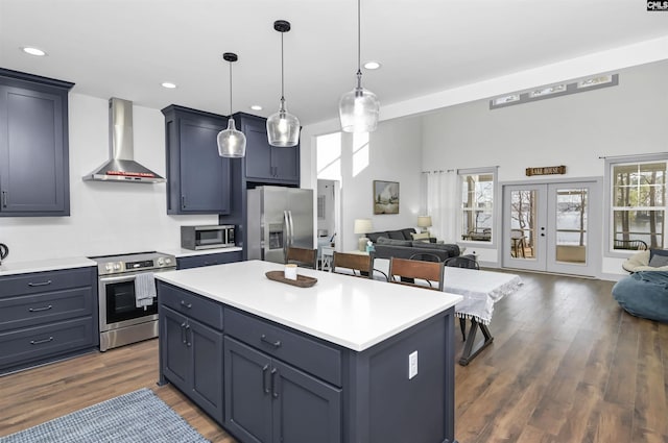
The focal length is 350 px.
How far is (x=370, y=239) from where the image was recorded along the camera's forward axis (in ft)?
24.9

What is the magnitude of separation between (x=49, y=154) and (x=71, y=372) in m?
2.03

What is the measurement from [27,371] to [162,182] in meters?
2.27

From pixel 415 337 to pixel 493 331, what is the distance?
2.74m

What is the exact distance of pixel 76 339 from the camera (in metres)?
3.32

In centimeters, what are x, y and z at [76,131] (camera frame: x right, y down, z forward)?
(-277, -97, 381)

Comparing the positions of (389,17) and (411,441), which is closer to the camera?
(411,441)

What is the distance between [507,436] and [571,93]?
24.9ft

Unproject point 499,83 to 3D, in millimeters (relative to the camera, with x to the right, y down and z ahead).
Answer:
(1567, -1305, 3354)

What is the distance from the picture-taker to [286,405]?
1675mm

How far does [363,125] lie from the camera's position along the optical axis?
197 cm

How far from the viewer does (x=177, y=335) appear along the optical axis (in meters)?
2.51

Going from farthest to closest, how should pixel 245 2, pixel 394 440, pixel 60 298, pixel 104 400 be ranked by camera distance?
pixel 60 298 > pixel 104 400 > pixel 245 2 > pixel 394 440

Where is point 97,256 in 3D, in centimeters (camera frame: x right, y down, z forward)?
(-262, 39, 392)

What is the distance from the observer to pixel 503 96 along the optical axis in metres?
3.38

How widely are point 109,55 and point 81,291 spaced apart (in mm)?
2126

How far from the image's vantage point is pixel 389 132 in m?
8.66

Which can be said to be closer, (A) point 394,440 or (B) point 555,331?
(A) point 394,440

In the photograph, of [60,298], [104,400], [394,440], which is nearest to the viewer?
[394,440]

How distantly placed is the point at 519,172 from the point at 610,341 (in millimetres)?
5124

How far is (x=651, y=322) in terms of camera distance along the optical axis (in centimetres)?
425

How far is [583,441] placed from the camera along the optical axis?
2.10 metres

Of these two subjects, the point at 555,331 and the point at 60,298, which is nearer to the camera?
the point at 60,298
